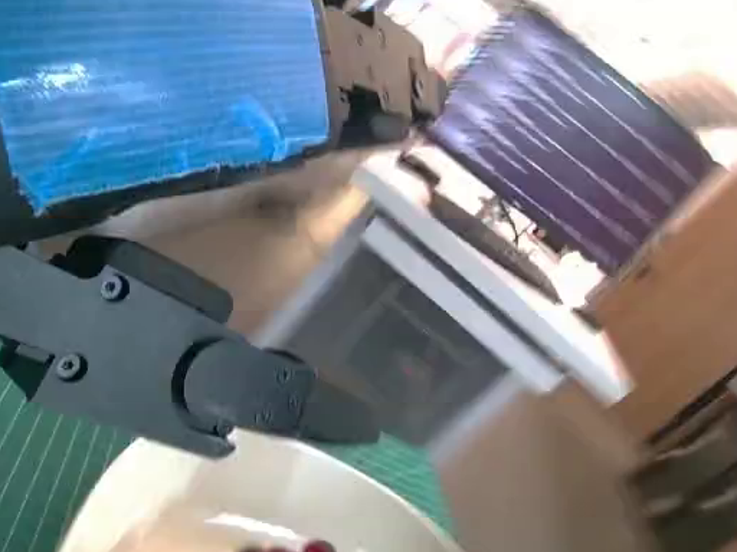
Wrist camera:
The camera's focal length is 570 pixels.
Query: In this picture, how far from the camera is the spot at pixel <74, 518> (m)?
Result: 0.248 meters or so.
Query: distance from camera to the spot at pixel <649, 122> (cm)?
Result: Looks like 127.3 centimeters.
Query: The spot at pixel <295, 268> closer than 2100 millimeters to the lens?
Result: No.
